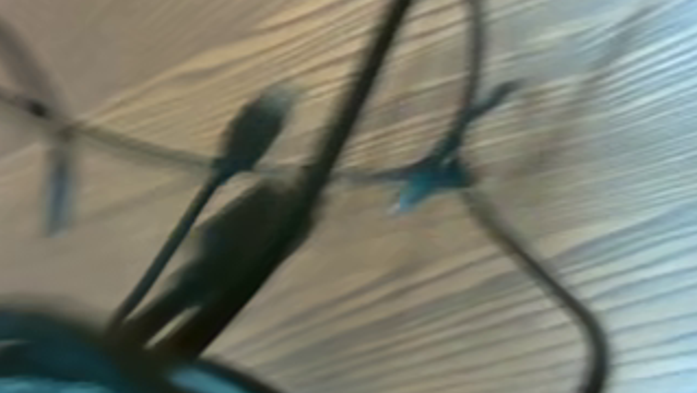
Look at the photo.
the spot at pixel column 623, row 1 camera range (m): 0.315
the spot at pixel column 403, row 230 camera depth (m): 0.405
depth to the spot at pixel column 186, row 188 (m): 0.504
